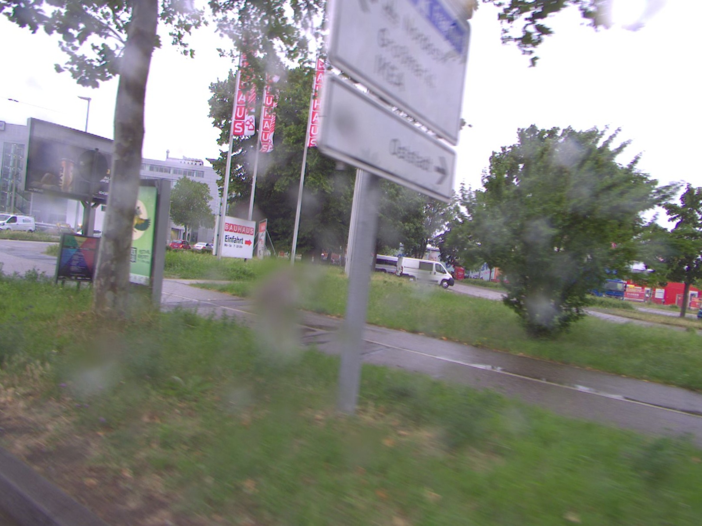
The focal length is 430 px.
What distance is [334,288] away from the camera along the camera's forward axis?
48.4 ft

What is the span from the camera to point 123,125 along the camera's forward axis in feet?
17.3

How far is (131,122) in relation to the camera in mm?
5301

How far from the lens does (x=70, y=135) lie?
1906cm

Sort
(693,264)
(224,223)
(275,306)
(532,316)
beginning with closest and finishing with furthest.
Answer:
(532,316) → (275,306) → (224,223) → (693,264)

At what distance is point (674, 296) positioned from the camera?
208 ft

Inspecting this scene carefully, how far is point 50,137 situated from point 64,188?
2047mm

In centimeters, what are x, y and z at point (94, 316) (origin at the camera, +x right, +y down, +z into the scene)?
(-308, 63, 530)

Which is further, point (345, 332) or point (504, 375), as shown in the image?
point (504, 375)

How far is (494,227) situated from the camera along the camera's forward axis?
30.0 ft

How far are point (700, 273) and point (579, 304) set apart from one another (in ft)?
70.5

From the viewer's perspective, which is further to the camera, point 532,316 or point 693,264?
point 693,264

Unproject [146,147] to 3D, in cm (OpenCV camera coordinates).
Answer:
(-252, -137, 548)

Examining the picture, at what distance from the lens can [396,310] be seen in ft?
37.8

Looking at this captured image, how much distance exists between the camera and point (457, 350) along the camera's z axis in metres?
8.16

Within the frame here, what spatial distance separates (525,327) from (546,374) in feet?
10.9

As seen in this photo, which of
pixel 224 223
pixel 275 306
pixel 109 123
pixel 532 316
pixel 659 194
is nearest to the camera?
pixel 109 123

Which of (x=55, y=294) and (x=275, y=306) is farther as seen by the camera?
(x=275, y=306)

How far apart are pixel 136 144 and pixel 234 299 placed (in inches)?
290

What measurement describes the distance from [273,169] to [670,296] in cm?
6057

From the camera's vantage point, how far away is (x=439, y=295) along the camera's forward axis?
54.0 ft

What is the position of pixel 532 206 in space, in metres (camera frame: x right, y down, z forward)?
(3.62, -1.08, 8.54)

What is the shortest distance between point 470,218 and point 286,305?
5.25 m
